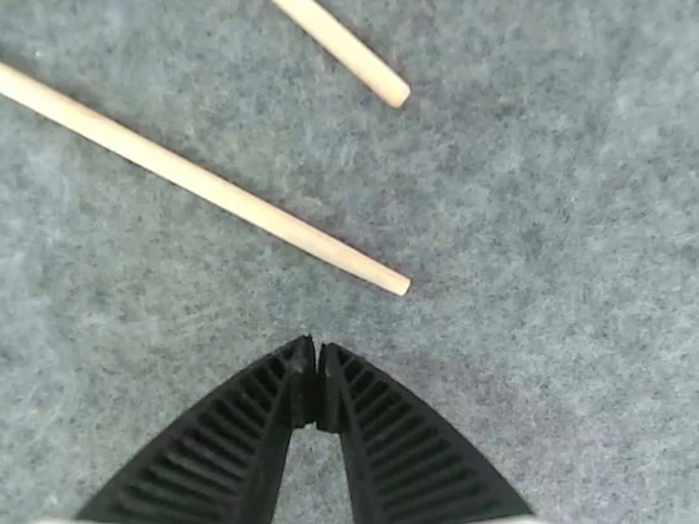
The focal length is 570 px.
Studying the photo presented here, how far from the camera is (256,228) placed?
5.08 inches

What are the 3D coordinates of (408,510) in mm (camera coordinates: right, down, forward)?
(9, 36, 82)

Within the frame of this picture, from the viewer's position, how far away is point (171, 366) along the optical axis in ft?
0.432

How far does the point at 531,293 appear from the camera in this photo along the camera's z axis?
14.1 cm

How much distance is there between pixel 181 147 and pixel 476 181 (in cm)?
6.8

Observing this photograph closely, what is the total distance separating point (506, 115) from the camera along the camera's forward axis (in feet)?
0.436

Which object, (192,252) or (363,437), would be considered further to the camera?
(192,252)

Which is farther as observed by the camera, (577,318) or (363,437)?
(577,318)

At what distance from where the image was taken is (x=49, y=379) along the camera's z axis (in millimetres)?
128

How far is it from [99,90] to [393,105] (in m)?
0.063

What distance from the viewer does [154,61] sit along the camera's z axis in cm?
12.1

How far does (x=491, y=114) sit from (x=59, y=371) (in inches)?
4.53

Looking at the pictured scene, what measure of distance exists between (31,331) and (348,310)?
71 millimetres

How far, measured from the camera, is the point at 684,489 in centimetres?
15.6

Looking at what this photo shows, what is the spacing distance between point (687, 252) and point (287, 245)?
101 millimetres

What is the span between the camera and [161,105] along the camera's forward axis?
0.122 m

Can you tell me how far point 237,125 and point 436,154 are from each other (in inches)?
1.80

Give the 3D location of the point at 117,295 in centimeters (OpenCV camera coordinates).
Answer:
(-5.2, 0.7, 12.7)

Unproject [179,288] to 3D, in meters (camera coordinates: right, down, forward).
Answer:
(-0.039, 0.006, 0.129)

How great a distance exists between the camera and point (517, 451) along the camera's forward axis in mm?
148
